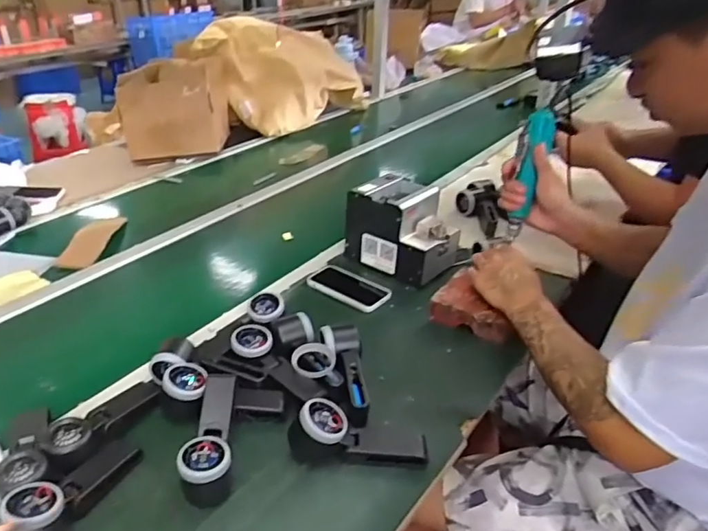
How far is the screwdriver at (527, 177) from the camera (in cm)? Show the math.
Opposite edges: (535, 111), (513, 240)
Actual size across the view ≈ 20.5 cm
Size in pixels = √((535 - 513)² + (240 - 111)²) = 131 px
Focal length ≈ 530 px
Depth = focal length · actual size / size in pixels = 530 · 20.5 / 131 = 82.9 cm
